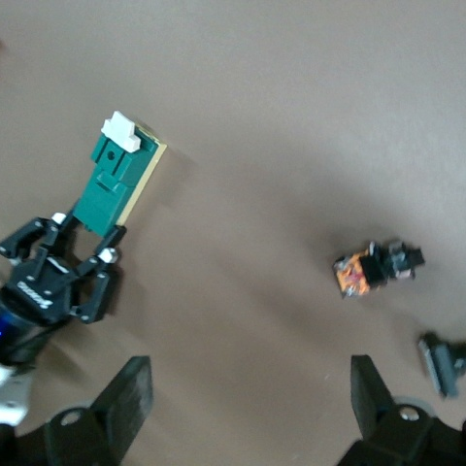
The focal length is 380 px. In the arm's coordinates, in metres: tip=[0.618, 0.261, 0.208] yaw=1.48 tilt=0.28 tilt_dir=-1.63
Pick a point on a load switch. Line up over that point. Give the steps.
Load switch: pixel (117, 185)
Going straight down, the gripper lands at: (322, 267)
Gap right in the picture: about -0.206 m
Gap up in the picture: about 0.084 m
Picture right, in the arm's axes = (cos(yaw), sin(yaw)) = (cos(1.48), sin(1.48)) = (0.091, 0.996)
Picture up, in the arm's axes = (-sin(yaw), cos(yaw)) = (-0.996, 0.091)
Move = gap right * picture right + gap up * picture up = -0.206 * (0.091, 0.996) + 0.084 * (-0.996, 0.091) = (-0.102, -0.198) m
Target = tip + move = (0.618, 0.261) + (-0.102, -0.198) = (0.516, 0.063) m
Length of the move = sqrt((-0.102)^2 + (-0.198)^2) = 0.223 m
Lined up to begin with (within 0.02 m)? 0.223 >= 0.02, so no
